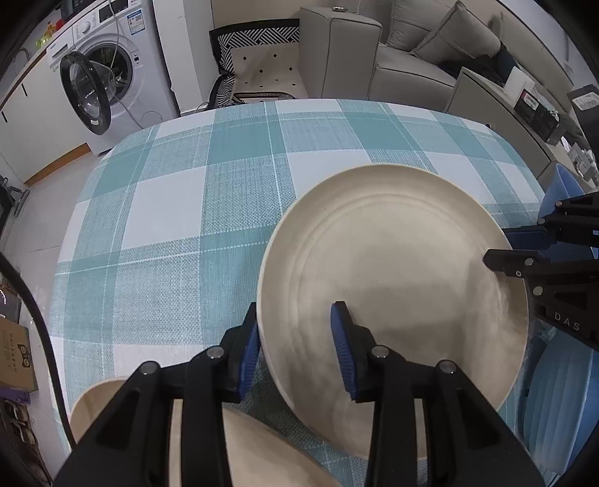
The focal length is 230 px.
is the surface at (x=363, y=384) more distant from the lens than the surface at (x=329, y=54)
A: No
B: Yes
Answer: A
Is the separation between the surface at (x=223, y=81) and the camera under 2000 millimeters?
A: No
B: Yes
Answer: B
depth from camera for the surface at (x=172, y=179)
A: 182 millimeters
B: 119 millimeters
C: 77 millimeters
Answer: A
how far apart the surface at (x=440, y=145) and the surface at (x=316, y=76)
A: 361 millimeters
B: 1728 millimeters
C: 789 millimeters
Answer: C
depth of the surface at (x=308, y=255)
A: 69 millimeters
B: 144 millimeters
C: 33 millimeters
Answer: B
